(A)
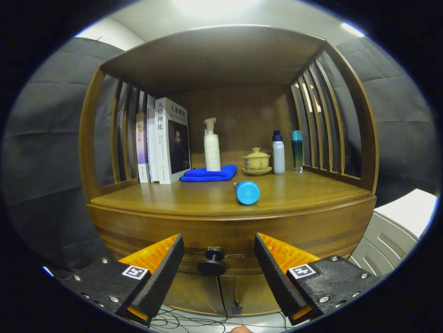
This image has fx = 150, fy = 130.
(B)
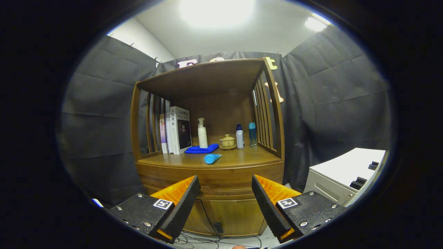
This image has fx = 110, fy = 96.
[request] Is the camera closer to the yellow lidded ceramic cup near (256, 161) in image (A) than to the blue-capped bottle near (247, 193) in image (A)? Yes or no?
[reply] no
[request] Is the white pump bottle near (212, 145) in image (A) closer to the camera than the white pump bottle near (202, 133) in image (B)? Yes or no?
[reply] yes
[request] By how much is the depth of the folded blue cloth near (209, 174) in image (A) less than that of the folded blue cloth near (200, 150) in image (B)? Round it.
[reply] 5 inches
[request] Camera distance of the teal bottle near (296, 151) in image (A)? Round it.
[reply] about 16 inches
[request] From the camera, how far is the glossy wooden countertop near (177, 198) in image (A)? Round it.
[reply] about 10 inches
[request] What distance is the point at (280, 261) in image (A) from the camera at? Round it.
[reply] about 3 inches
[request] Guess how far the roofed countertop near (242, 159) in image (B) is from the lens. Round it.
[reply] about 14 inches
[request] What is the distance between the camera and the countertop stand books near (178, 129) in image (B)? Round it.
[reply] about 21 inches
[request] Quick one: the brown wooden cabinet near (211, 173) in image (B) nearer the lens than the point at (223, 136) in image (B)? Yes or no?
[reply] yes
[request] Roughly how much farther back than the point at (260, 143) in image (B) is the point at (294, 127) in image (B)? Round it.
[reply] about 20 inches
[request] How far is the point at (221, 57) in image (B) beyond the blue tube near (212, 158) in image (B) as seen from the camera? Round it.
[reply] about 36 inches
